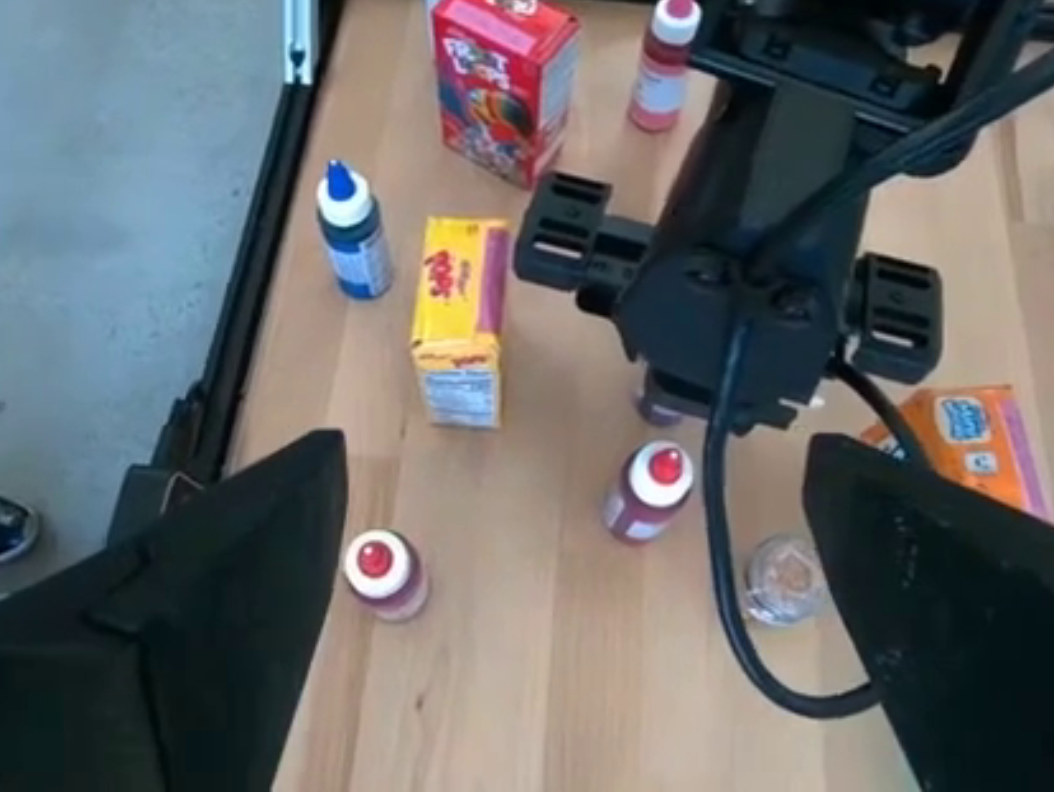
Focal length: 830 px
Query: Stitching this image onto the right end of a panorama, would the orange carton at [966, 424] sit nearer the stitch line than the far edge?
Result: no
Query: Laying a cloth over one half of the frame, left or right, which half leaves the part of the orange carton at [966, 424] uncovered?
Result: left
